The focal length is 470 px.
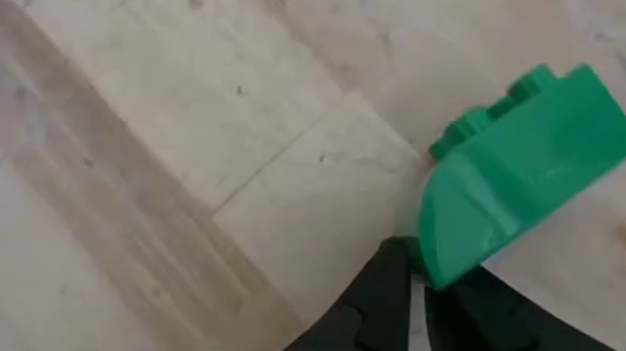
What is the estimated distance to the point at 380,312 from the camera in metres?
0.068

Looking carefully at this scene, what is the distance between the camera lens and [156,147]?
120mm

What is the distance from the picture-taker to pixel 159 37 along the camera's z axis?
12.4 centimetres

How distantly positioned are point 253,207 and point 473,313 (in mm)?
66

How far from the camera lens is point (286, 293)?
0.116 meters

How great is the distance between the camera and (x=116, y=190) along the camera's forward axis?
0.389 feet

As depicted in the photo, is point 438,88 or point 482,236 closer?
point 482,236

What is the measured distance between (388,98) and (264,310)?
0.204 ft

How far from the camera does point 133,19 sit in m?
0.124

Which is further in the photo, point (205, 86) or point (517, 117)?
point (205, 86)

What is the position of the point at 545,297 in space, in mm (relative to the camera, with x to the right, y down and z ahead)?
(61, 32, 118)

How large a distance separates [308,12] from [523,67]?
0.199ft

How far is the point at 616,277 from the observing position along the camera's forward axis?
11.9 centimetres

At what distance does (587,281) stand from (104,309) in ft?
0.397

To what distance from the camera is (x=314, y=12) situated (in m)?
0.126

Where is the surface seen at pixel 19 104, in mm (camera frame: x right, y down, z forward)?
(-69, -17, 121)

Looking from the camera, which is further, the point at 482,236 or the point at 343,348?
the point at 482,236

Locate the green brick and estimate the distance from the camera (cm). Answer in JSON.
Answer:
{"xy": [526, 174], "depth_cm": 8.4}
